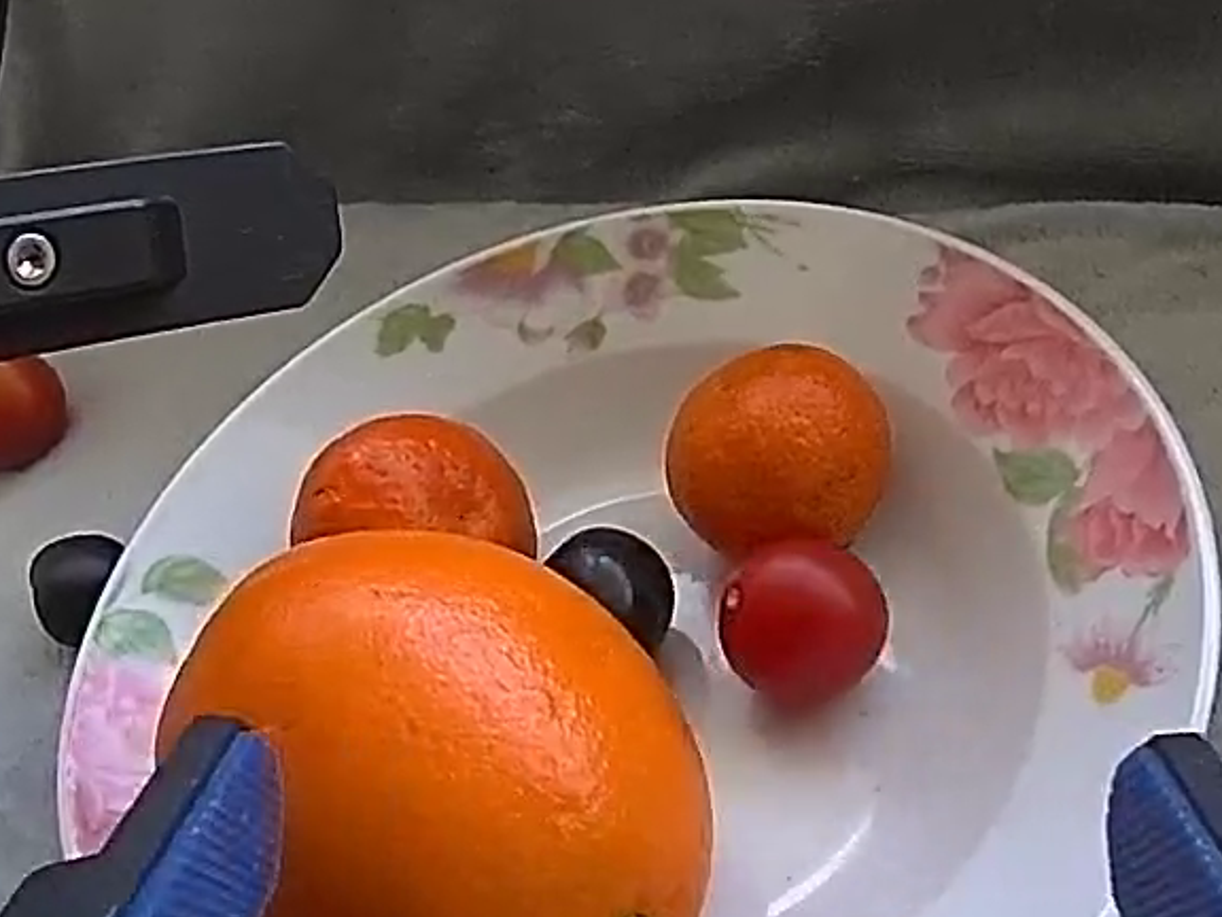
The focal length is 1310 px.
Any idea how wide the red tomato at (800,616) is?
Answer:
2.4 centimeters
Give me the depth of the red tomato at (800,616).
Answer:
18.0 centimeters
What's the depth of the floral plate in this frame?
Answer:
16.9 centimeters
